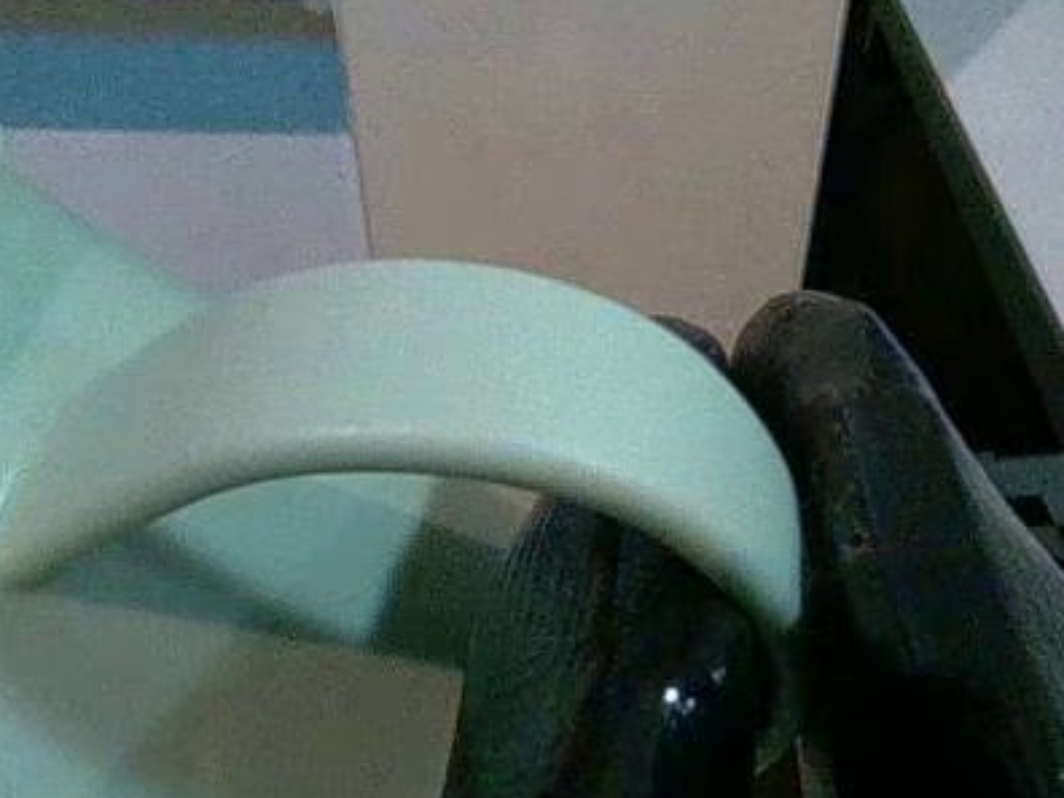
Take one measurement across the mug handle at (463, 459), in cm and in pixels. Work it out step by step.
True span ≈ 5.0 cm
Opposite edges: (73, 396), (797, 513)
Span in pixels = √((797 - 73)² + (513 - 396)²) = 733 px
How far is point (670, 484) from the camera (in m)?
0.060
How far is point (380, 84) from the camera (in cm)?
22.4
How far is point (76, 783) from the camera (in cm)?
7.5
